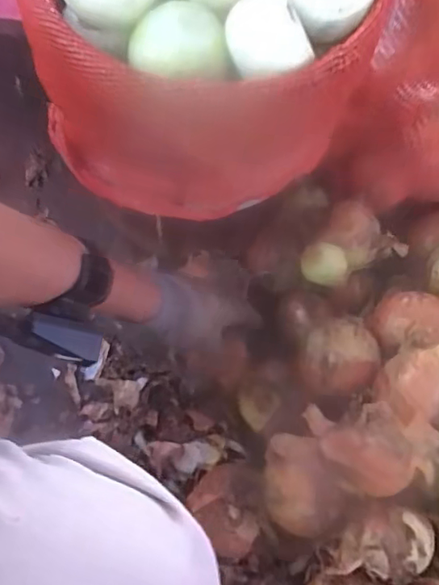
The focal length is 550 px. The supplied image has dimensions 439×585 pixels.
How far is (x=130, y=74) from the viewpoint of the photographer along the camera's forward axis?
42.0 centimetres

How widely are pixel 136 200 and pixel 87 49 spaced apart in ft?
0.571

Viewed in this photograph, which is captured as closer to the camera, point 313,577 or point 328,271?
point 313,577

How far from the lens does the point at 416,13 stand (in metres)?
0.678

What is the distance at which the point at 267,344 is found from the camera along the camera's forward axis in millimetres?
614

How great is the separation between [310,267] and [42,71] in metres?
0.353

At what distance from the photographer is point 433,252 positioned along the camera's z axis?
67.6 centimetres

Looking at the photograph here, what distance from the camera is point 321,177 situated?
73.3 cm

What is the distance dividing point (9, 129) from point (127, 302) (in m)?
0.604

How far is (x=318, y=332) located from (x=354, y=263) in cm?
10.3

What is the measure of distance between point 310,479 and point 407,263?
0.308 m

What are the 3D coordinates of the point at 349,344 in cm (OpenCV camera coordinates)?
(13.1, 5.2, 59.6)

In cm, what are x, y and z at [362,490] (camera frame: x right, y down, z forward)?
(12.7, 17.9, 53.0)

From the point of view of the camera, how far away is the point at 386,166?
2.271ft

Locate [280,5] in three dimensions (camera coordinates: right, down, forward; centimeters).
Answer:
(4.6, -22.4, 42.4)

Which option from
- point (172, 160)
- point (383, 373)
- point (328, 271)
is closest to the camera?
point (172, 160)

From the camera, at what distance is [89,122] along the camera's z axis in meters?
0.507

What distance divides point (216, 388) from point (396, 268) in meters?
0.273

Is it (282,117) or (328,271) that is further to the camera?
(328,271)

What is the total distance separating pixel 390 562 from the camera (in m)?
0.508

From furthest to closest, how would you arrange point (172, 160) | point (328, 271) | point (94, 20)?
point (328, 271), point (172, 160), point (94, 20)

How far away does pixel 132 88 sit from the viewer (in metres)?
0.430
